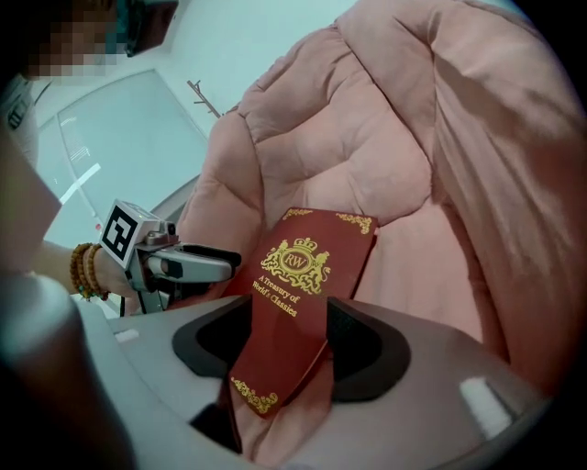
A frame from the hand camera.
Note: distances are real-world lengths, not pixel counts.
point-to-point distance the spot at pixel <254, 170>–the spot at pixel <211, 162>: 13 centimeters
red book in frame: YES
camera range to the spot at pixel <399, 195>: 17 centimeters
